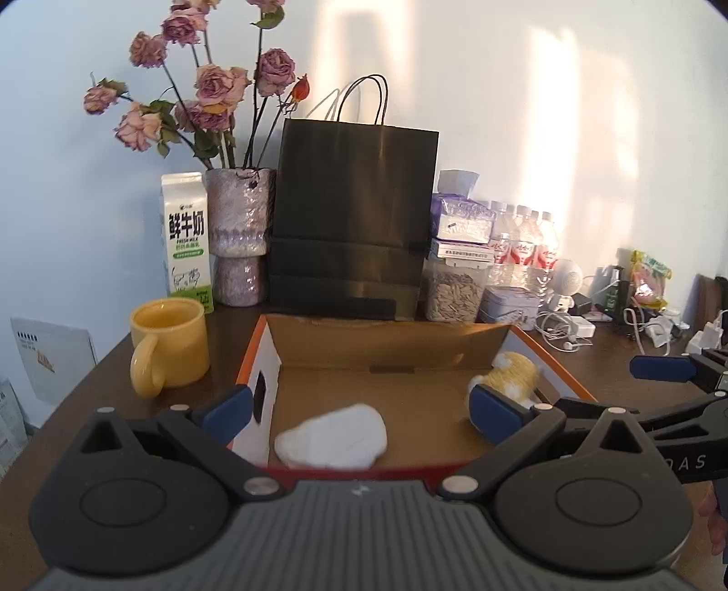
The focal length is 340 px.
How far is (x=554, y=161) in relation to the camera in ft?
2.002

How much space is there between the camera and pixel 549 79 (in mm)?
539

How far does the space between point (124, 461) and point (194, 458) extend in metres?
0.017

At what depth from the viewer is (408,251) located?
554 millimetres

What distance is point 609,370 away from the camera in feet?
1.522

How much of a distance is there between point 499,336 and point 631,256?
0.597 m

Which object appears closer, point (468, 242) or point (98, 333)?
point (468, 242)

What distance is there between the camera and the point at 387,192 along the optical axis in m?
0.525

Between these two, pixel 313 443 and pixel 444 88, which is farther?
pixel 444 88

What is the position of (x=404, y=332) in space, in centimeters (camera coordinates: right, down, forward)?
(5.2, 3.5, 41.4)

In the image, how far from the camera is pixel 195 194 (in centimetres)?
46.4

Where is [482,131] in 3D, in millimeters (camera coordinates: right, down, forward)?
(240, -344, 587)

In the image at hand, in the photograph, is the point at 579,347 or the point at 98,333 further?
the point at 98,333

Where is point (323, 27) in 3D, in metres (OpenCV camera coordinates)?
(-0.074, -0.534, 0.495)

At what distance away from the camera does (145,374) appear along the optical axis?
28.4 cm

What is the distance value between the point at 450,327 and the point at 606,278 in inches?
23.61

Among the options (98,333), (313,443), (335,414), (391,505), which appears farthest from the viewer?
(98,333)

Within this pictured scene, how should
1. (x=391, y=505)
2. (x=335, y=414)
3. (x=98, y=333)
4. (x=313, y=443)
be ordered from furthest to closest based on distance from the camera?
1. (x=98, y=333)
2. (x=335, y=414)
3. (x=313, y=443)
4. (x=391, y=505)

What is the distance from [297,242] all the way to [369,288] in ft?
0.469

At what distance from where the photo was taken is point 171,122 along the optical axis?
440mm

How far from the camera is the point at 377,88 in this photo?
551 millimetres

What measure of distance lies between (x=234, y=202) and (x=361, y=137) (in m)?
0.229

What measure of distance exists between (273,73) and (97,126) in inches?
20.18
